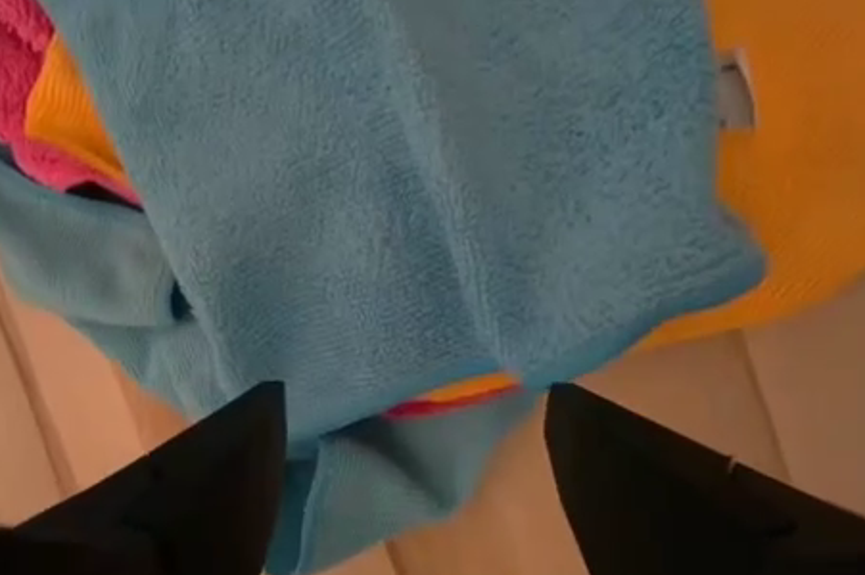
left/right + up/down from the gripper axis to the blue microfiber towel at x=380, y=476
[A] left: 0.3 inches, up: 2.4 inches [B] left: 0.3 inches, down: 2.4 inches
[B]
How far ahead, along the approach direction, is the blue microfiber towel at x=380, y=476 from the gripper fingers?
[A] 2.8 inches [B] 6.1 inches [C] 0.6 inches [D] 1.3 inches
[A]
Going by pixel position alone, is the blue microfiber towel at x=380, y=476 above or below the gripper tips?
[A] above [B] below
[B]
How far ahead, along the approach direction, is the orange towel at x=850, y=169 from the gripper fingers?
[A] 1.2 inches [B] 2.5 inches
[B]
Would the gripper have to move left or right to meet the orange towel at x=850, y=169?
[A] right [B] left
[A]
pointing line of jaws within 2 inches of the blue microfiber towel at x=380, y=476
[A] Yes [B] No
[B]
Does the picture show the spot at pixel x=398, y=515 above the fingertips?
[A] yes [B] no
[B]
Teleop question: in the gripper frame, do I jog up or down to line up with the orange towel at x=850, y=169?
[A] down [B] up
[B]
